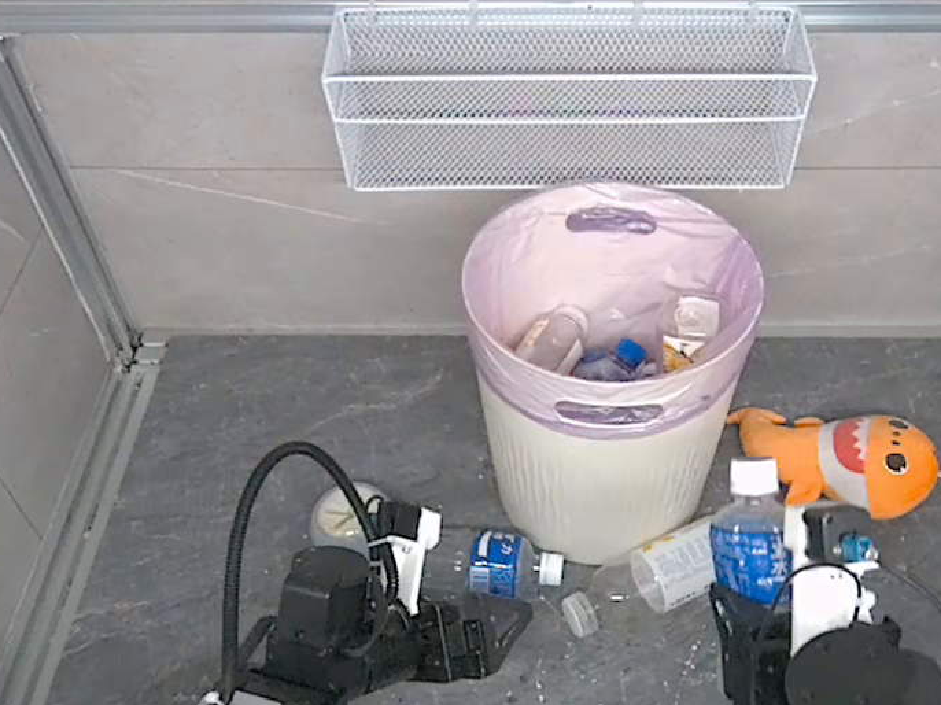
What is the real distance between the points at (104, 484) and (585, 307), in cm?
57.5
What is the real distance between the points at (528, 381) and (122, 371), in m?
0.690
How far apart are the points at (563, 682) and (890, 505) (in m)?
0.369
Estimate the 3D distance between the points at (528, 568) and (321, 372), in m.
0.390
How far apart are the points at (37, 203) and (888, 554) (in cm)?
97.0
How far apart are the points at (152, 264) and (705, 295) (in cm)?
65.8
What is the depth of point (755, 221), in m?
1.119
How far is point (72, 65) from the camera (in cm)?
98.6
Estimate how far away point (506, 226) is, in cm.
92.4
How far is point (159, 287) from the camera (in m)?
1.212
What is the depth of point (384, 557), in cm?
78.9
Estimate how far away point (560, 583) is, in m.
0.976
